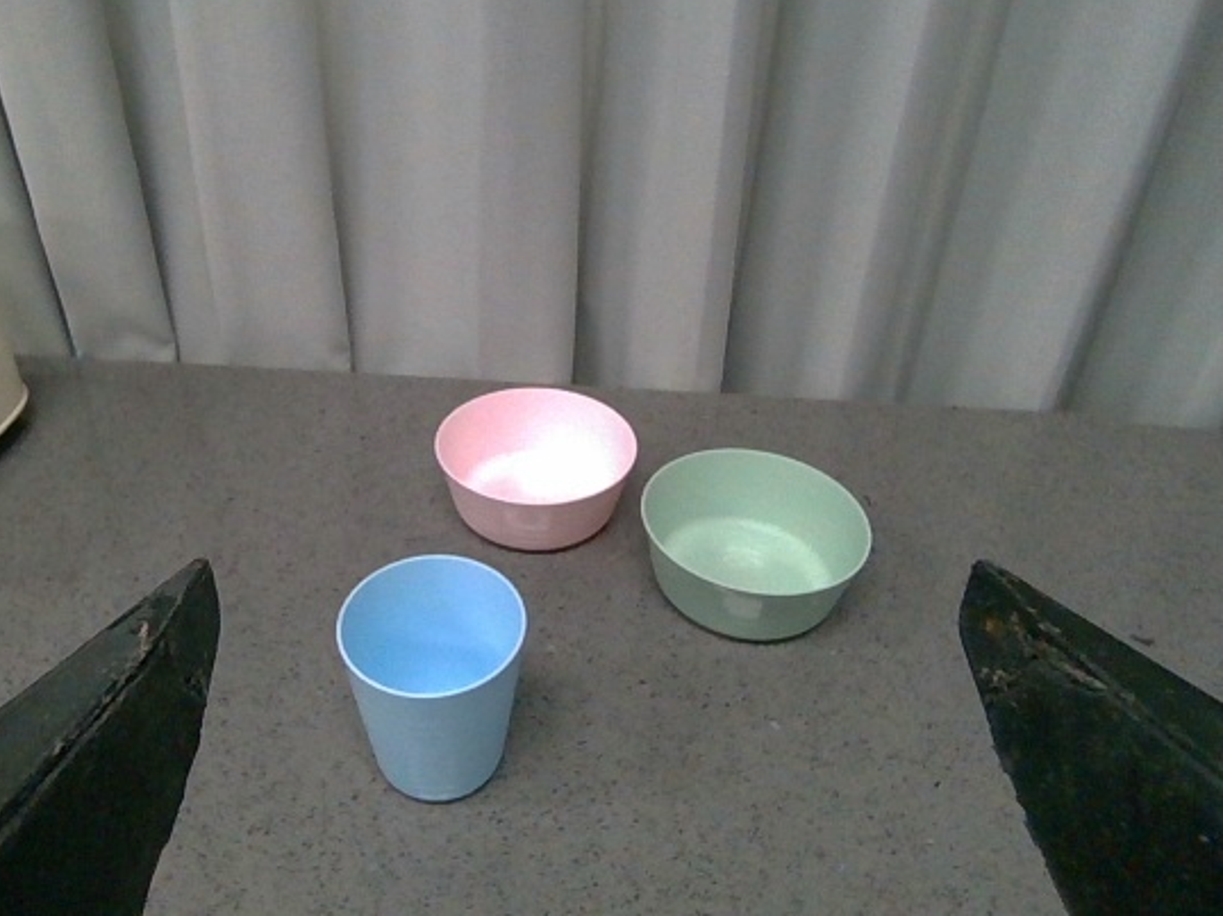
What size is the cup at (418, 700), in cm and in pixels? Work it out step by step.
Actual size ≈ 10.1 cm
Opposite edges: (403, 792), (443, 555)
Apparent size = √((443 − 403)² + (792 − 555)²) = 240 px
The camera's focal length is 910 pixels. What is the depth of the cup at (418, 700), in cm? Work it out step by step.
Distance = focal length × actual size ÷ apparent size = 910 × 10.1 ÷ 240 = 38.3 cm
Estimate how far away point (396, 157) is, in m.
0.624
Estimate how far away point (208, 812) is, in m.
0.384
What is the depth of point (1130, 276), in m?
0.645
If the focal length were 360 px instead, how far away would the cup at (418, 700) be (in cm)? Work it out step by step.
Distance = focal length × actual size ÷ apparent size = 360 × 10.1 ÷ 240 = 15.2 cm
